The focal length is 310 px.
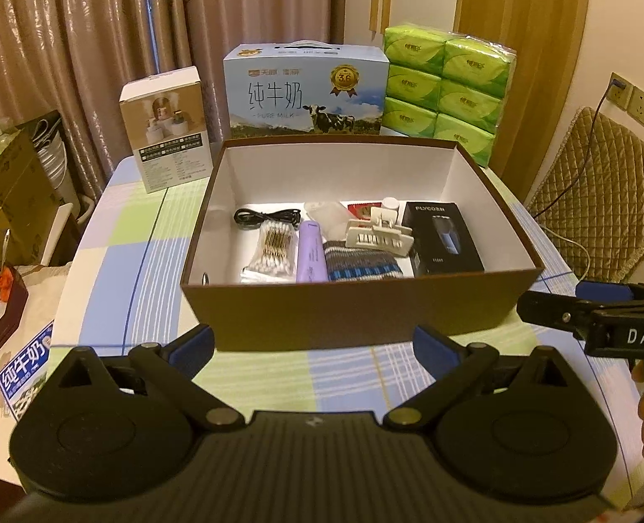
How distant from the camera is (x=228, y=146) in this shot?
1.270ft

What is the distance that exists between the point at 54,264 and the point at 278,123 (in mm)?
991

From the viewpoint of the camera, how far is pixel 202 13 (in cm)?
87.8

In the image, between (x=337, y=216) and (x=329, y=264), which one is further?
(x=337, y=216)

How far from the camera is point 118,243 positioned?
407 mm

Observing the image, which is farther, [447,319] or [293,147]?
[293,147]

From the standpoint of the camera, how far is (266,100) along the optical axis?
47.0 cm

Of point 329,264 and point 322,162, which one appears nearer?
point 329,264

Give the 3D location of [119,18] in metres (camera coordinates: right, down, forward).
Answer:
(-0.802, -0.961, 0.746)

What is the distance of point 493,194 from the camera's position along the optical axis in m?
0.341

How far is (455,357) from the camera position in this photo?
9.7 cm

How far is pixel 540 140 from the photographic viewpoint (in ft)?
2.546

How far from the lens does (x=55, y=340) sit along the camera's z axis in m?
0.291

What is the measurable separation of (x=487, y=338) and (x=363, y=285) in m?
0.210

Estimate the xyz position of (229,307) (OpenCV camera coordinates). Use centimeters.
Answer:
(-7.6, 3.8, 24.8)

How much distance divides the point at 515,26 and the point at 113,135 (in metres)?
1.625

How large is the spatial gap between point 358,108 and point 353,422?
0.518 m

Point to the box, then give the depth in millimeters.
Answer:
(364,311), 270 millimeters
